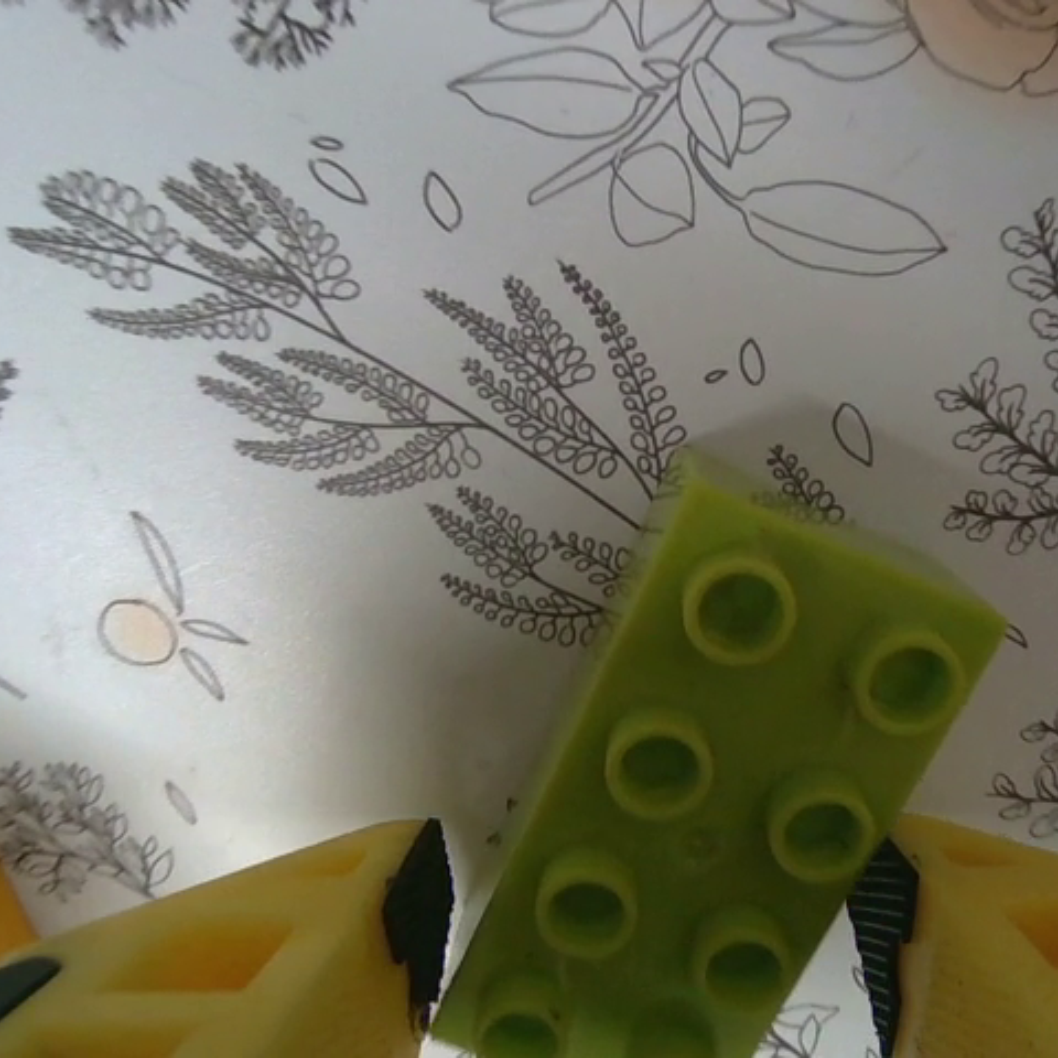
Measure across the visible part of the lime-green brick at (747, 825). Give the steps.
True span: about 3.0 cm
Opposite edges: (561, 743), (859, 875)
Span in the image = sqrt((859 - 561)^2 + (875 - 743)^2) = 326 px
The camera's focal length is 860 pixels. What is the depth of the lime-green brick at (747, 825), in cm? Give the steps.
Distance = focal length * true span / span in the image = 860 * 3.0 / 326 = 7.9 cm
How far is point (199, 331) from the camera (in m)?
0.087
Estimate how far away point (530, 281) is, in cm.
8.6
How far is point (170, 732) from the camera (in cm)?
9.9
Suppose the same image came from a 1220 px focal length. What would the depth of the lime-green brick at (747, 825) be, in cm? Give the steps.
Distance = focal length * true span / span in the image = 1220 * 3.0 / 326 = 11.2 cm
